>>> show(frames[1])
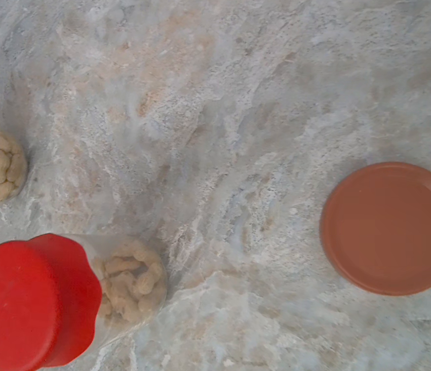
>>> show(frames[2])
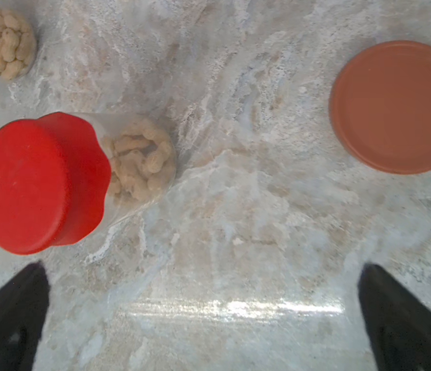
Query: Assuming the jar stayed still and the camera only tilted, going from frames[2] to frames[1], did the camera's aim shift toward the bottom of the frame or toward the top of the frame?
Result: toward the top of the frame
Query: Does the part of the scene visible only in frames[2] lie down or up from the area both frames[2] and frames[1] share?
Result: down
